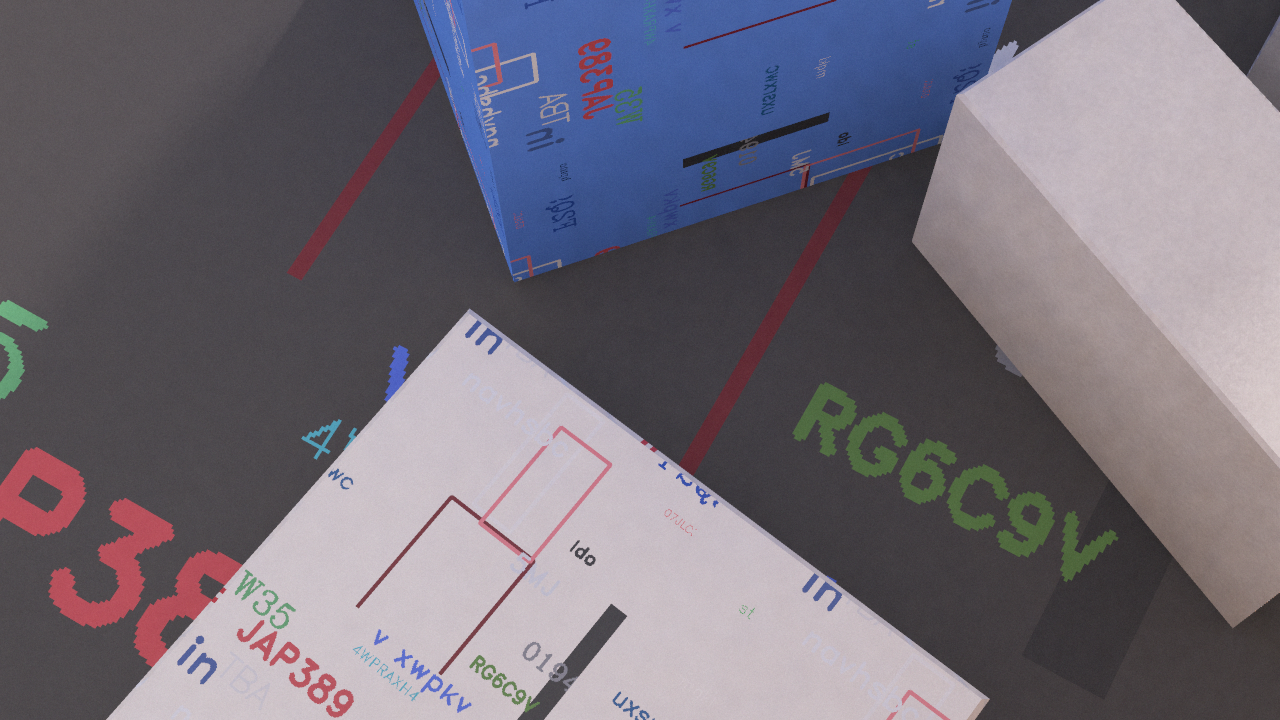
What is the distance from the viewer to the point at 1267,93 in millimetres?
281

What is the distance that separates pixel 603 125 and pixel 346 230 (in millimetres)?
57

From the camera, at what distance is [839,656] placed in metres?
0.235

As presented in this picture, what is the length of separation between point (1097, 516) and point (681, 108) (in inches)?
3.27

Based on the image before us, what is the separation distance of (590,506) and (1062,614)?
7.0 cm

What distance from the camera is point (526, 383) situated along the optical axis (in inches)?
9.77

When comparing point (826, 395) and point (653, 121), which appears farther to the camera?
point (826, 395)

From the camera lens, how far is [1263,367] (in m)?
0.226

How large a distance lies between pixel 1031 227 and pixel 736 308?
2.05 inches

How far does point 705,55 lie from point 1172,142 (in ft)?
0.194

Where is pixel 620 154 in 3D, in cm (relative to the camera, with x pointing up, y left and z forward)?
(2.7, 0.3, 25.4)

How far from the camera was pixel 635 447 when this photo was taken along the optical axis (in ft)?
0.804

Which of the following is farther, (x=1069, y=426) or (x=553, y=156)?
(x=1069, y=426)

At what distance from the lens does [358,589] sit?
239mm

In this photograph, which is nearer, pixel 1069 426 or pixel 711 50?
pixel 711 50

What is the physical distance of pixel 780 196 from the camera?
28.6 centimetres

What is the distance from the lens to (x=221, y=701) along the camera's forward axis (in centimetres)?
23.4

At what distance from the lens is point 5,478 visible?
272 mm

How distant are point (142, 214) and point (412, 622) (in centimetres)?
8.7

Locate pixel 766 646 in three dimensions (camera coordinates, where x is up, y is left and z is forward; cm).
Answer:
(-3.5, -1.6, 23.6)

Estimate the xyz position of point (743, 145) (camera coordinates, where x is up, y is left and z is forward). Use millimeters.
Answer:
(30, -14, 265)
